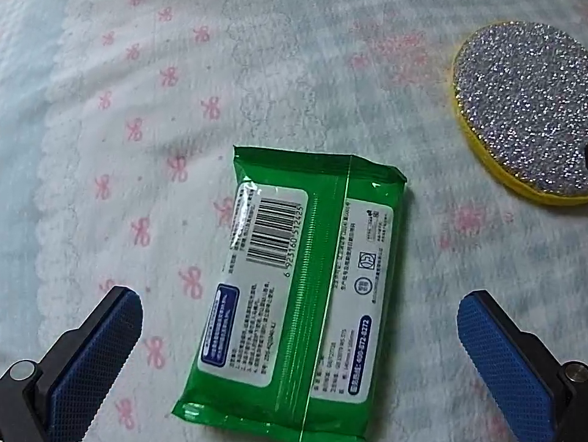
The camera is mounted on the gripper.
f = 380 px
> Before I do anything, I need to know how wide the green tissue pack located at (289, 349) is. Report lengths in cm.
roughly 6.4cm
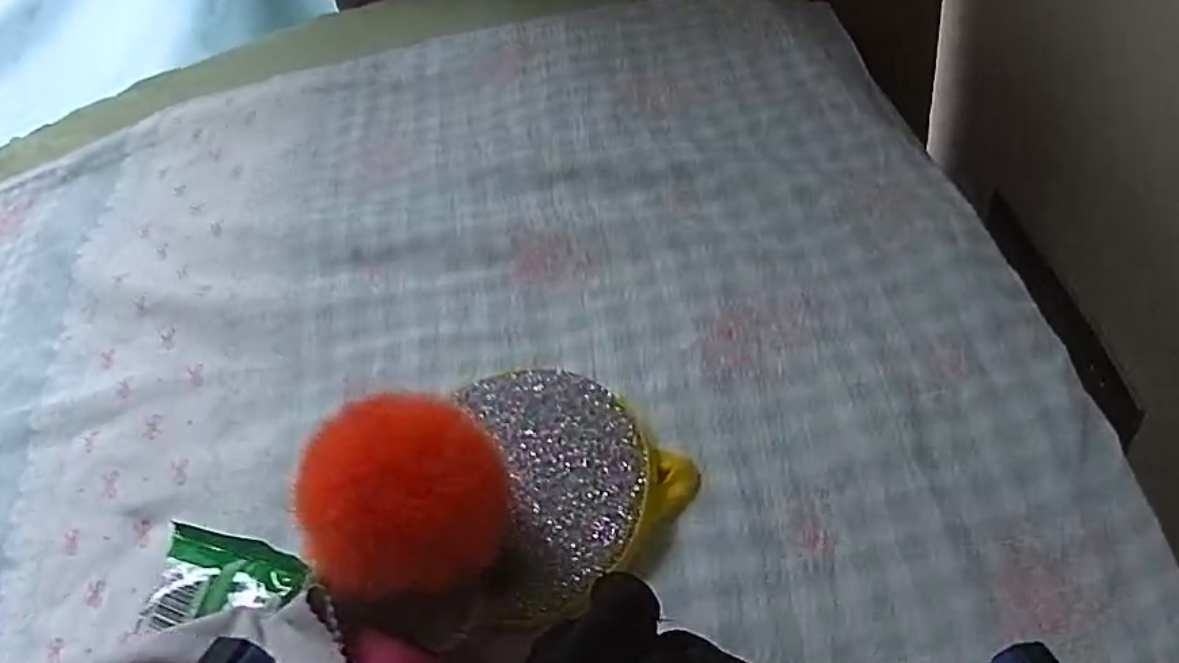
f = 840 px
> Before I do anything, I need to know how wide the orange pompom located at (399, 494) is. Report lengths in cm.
roughly 7.2cm
